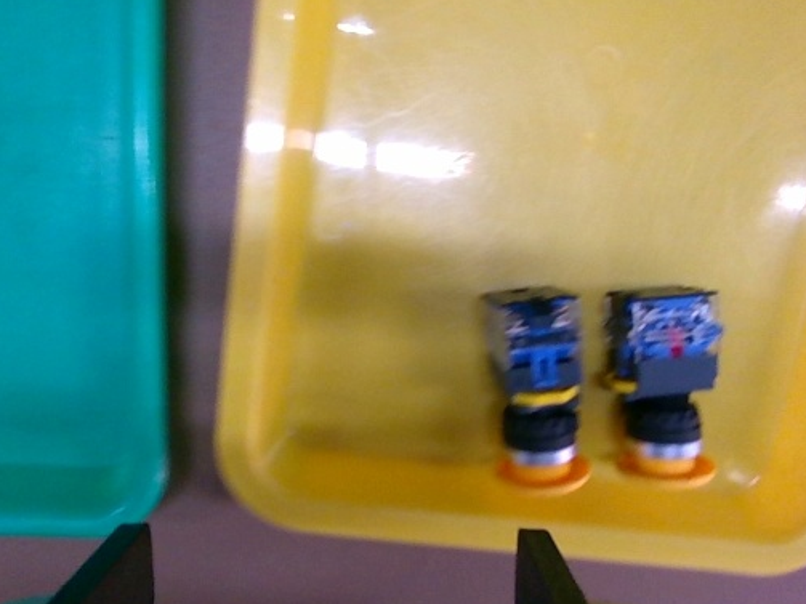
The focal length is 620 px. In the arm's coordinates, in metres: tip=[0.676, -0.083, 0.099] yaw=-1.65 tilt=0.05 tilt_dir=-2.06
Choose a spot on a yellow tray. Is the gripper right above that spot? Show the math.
Yellow tray: pixel (588, 114)
Going straight down, the gripper lands at: (341, 426)
Gap right in the image ~ 0.101 m
Gap up in the image ~ 0.126 m
Image right, in the arm's axes = (cos(yaw), sin(yaw)) = (cos(-1.65), sin(-1.65)) = (-0.079, -0.997)
Image up, in the arm's axes = (-sin(yaw), cos(yaw)) = (0.997, -0.079)
Move = gap right * image right + gap up * image up = 0.101 * (-0.079, -0.997) + 0.126 * (0.997, -0.079) = (0.118, -0.111) m
Goal = tip + move = (0.676, -0.083) + (0.118, -0.111) = (0.794, -0.194) m
Length of the move = sqrt(0.118**2 + (-0.111)**2) = 0.162 m
Lined up (within 0.02 m)? 0.162 >= 0.02, so no
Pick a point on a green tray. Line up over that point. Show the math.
Green tray: pixel (15, 386)
Going straight down, the gripper lands at: (341, 426)
Gap right in the image ~ -0.136 m
Gap up in the image ~ 0.020 m
Image right, in the arm's axes = (cos(yaw), sin(yaw)) = (cos(-1.65), sin(-1.65)) = (-0.079, -0.997)
Image up, in the arm's axes = (-sin(yaw), cos(yaw)) = (0.997, -0.079)
Move = gap right * image right + gap up * image up = -0.136 * (-0.079, -0.997) + 0.020 * (0.997, -0.079) = (0.031, 0.134) m
Goal = tip + move = (0.676, -0.083) + (0.031, 0.134) = (0.707, 0.051) m
Length of the move = sqrt(0.031**2 + 0.134**2) = 0.138 m
Lined up before moving (within 0.02 m)? 0.138 >= 0.02, so no
